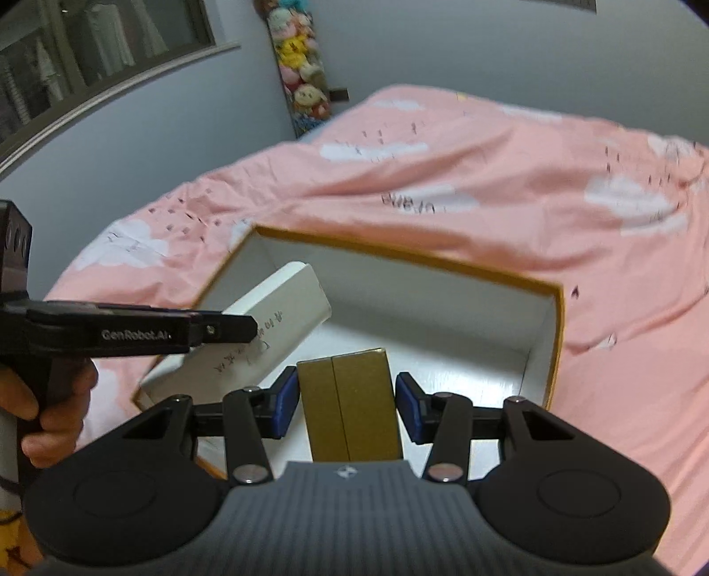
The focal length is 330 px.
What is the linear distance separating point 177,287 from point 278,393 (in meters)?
0.403

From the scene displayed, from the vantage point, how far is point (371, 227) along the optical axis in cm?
45.2

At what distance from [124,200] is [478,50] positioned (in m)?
1.902

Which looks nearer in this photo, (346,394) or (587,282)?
(346,394)

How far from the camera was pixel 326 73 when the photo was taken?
1746mm

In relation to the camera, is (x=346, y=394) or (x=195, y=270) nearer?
(x=346, y=394)

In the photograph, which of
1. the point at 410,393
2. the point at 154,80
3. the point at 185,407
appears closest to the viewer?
the point at 185,407

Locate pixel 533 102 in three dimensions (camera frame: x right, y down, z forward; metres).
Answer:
(1.007, -1.071, 1.362)

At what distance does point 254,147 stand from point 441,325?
1.892 m

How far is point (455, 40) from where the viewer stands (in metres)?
1.305

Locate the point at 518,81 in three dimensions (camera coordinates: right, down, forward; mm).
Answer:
(911, -1168, 1317)

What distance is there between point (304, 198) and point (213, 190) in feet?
0.705

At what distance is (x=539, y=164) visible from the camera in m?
0.450

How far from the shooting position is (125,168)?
3.667ft

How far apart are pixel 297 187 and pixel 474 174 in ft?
0.994

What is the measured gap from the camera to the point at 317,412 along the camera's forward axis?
129mm

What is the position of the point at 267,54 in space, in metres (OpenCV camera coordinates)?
(-0.522, -1.570, 1.657)

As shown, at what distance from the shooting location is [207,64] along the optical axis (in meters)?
1.307

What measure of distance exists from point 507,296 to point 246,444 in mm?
262

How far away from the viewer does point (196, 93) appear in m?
1.325

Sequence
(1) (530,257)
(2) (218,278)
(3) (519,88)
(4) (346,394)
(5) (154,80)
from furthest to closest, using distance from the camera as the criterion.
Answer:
(3) (519,88)
(5) (154,80)
(1) (530,257)
(2) (218,278)
(4) (346,394)

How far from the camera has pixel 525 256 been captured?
1.234 feet

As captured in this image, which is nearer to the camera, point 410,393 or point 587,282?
point 410,393
